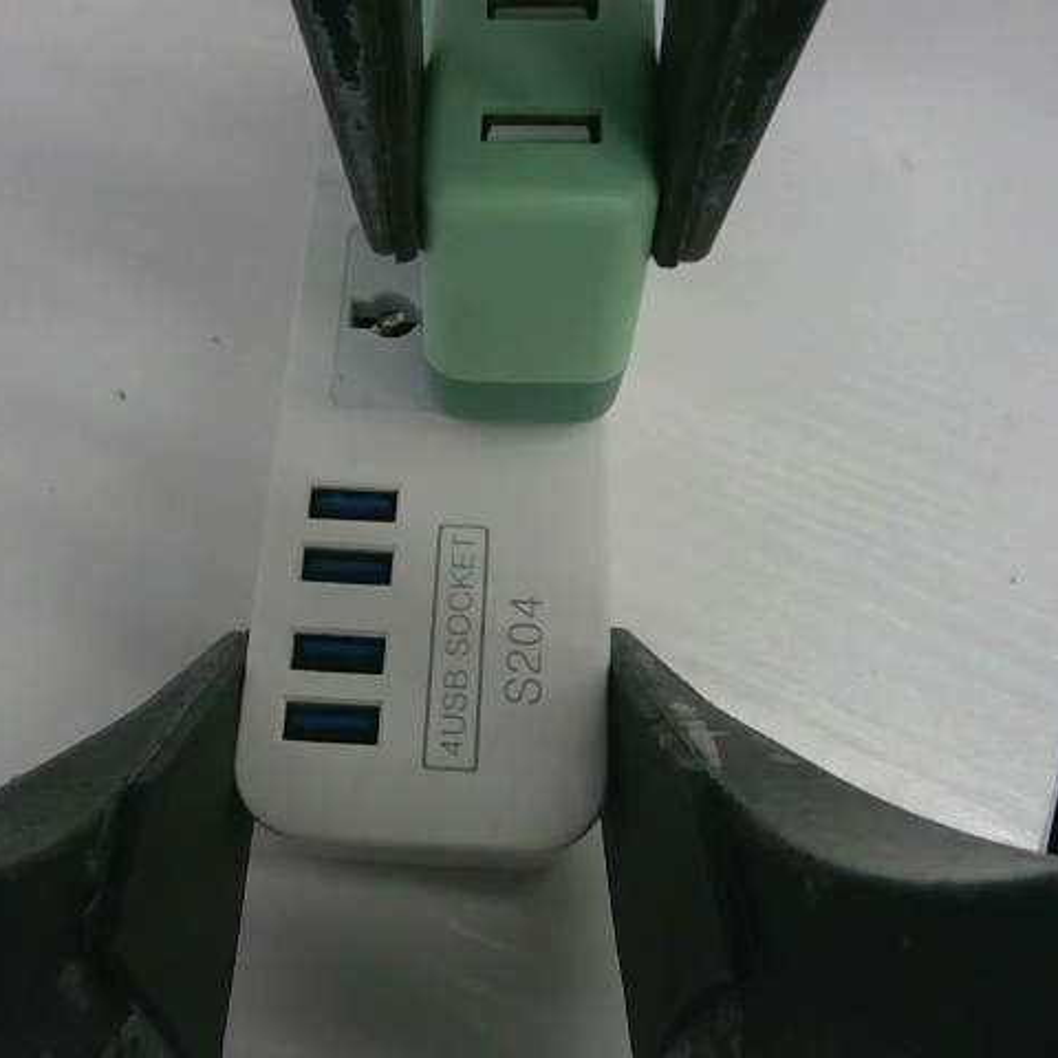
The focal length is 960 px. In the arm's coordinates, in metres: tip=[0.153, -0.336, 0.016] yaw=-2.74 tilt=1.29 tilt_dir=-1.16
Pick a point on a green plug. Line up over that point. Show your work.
Green plug: pixel (541, 192)
Spot straight below the gripper: (429, 651)
Offset right in the picture ≈ 0.015 m
Offset up in the picture ≈ 0.026 m
Picture right, in the arm's axes = (cos(yaw), sin(yaw)) = (cos(-2.74), sin(-2.74)) = (-0.920, -0.391)
Picture up, in the arm's axes = (-sin(yaw), cos(yaw)) = (0.391, -0.920)
Move = offset right × picture right + offset up × picture up = 0.015 × (-0.920, -0.391) + 0.026 × (0.391, -0.920) = (-0.004, -0.030) m
Goal = tip + move = (0.153, -0.336) + (-0.004, -0.030) = (0.149, -0.366) m
Distance to move = √((-0.004)² + (-0.030)²) = 0.030 m
Already lined up (within 0.02 m)? 0.030 ≥ 0.02, so no
